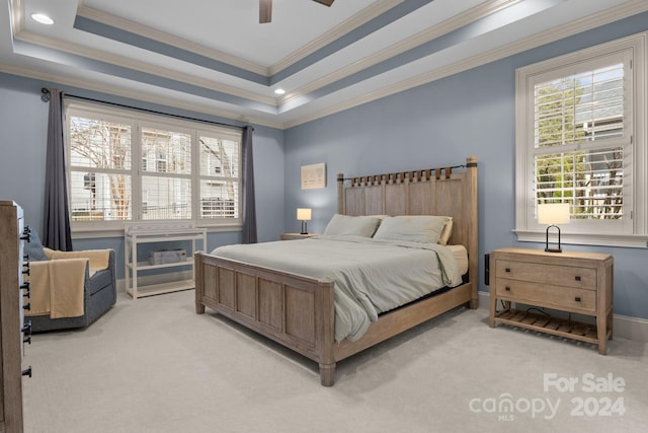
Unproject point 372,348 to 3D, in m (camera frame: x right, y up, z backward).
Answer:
(0.37, -1.00, -2.56)

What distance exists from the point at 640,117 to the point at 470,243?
1.69 meters

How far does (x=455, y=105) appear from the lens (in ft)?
12.5

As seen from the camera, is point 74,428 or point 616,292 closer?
point 74,428

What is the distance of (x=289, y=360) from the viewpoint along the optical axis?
7.79ft

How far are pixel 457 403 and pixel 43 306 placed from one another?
323 cm

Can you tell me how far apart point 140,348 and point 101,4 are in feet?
10.6

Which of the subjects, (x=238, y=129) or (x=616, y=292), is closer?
(x=616, y=292)

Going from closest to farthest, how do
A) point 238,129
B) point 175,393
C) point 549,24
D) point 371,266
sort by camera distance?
1. point 175,393
2. point 371,266
3. point 549,24
4. point 238,129

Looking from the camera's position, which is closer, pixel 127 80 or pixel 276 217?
pixel 127 80

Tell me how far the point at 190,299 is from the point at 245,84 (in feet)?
9.81

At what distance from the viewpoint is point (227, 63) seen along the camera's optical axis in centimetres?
441

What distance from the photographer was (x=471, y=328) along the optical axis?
2992 mm

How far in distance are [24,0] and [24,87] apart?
131 cm

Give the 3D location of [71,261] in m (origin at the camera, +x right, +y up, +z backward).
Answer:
(-2.18, -0.38, -2.90)

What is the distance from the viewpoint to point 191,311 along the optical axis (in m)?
3.54

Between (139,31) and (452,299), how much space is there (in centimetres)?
431

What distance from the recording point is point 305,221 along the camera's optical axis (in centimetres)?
554

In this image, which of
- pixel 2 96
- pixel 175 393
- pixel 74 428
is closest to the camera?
pixel 74 428

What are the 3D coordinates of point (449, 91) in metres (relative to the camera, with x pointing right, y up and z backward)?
(1.43, 1.43, -3.86)

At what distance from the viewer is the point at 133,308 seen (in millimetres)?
3654

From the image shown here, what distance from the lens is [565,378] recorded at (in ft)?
6.86

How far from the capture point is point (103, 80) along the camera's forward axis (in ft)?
13.3
